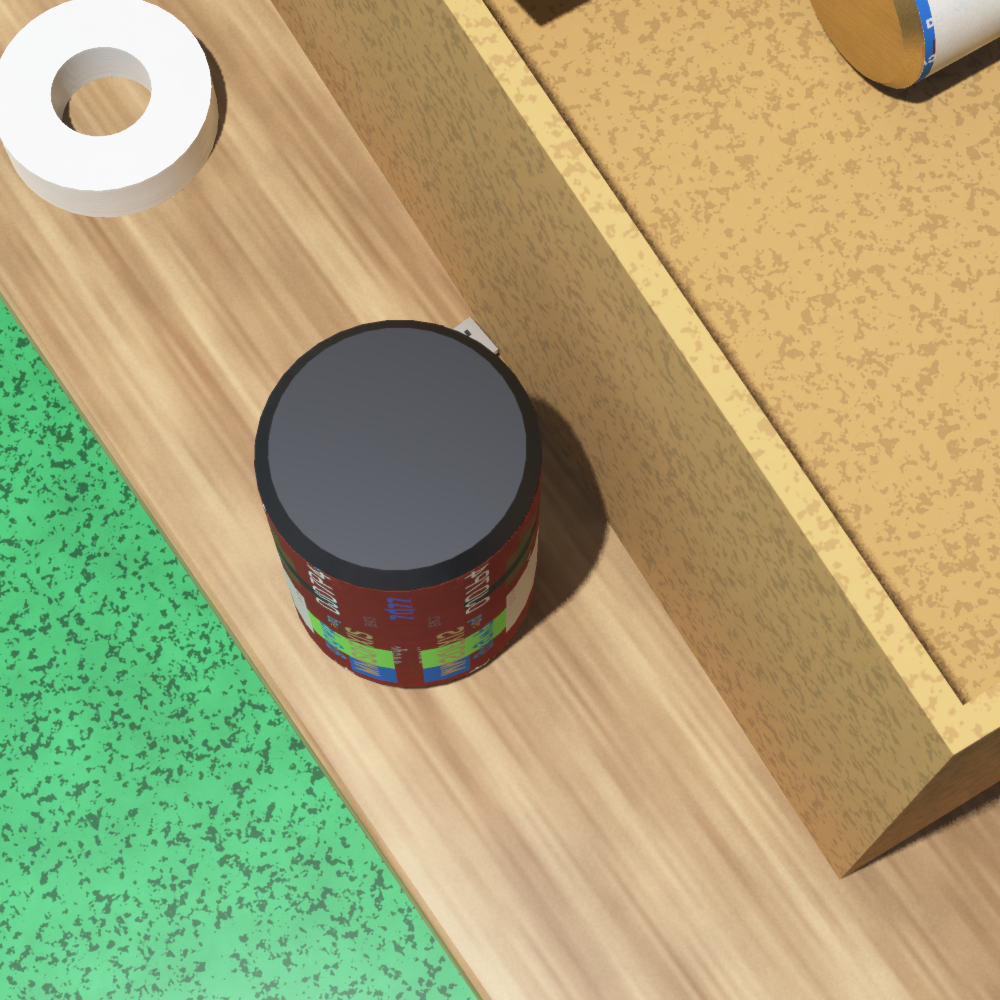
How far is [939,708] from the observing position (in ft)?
1.58

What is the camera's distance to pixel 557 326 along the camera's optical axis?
60.5cm

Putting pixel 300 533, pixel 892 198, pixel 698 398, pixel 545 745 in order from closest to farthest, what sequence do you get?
pixel 698 398 → pixel 300 533 → pixel 545 745 → pixel 892 198

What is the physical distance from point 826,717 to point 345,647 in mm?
144

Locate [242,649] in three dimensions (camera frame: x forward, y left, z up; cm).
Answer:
(67.4, 7.8, -4.5)

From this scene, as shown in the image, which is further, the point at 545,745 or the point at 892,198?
the point at 892,198

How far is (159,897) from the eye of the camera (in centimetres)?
139.9

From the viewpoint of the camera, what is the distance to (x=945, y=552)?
66.9 cm

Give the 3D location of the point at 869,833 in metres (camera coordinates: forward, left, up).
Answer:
(0.581, -0.097, -0.087)

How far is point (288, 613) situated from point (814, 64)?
248 mm

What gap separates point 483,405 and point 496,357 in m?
0.01

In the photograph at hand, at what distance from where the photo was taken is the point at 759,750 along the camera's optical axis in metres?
0.65

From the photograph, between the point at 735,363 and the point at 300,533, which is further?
the point at 735,363

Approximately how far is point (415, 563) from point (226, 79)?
237 mm

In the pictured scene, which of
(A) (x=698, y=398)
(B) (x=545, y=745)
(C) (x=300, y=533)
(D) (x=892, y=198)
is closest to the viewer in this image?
(A) (x=698, y=398)

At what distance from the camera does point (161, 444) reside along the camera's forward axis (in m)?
0.68

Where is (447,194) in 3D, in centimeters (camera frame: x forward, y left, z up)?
(64.4, 1.5, 8.9)

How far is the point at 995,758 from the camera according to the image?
1.835ft

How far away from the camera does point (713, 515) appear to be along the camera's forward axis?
559 millimetres

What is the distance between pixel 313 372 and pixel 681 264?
17.0cm

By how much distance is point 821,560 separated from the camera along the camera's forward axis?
494 mm

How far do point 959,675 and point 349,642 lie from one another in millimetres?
182

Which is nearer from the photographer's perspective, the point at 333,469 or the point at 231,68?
the point at 333,469
